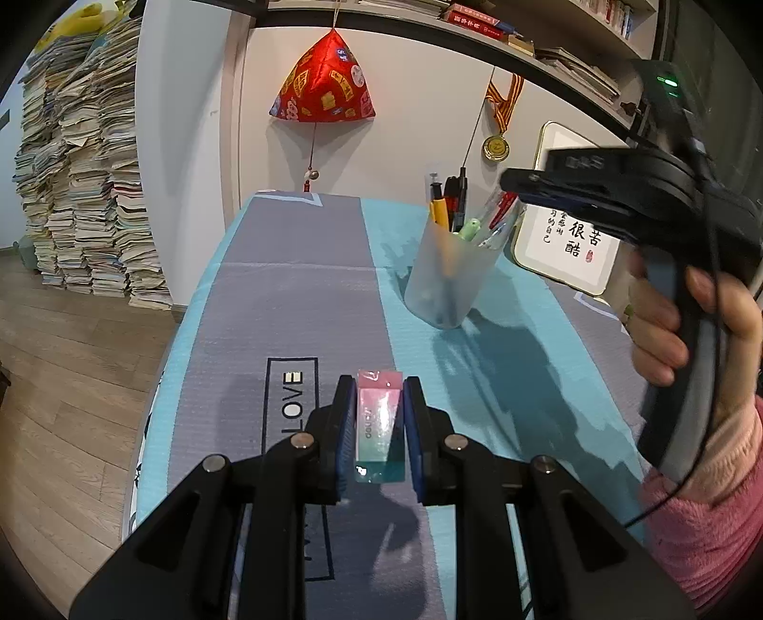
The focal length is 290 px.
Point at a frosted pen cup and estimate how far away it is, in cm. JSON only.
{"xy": [448, 274], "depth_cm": 23.5}
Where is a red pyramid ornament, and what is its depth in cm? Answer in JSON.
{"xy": [324, 89], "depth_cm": 34.7}
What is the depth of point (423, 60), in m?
0.428
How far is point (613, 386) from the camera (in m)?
0.263
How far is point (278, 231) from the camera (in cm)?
33.5
